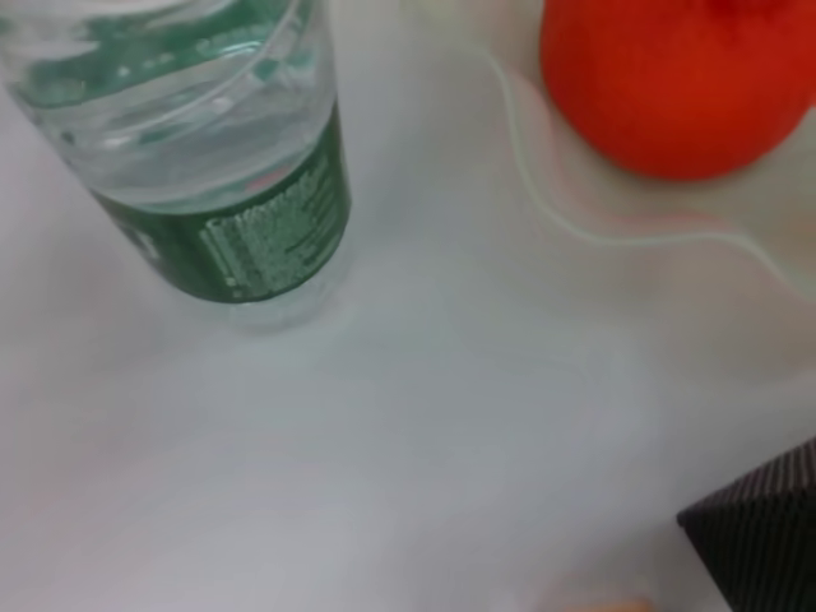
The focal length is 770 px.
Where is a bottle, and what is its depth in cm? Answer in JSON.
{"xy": [231, 190], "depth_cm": 15.6}
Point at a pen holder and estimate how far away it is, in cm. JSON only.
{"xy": [766, 522], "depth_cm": 16.7}
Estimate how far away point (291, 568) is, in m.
0.212
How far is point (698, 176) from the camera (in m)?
0.244
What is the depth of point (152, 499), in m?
0.217
